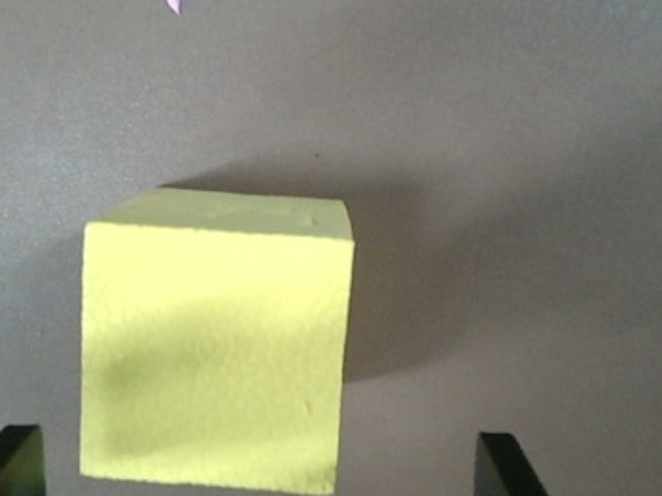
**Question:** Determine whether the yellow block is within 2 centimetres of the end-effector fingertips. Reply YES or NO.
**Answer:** NO

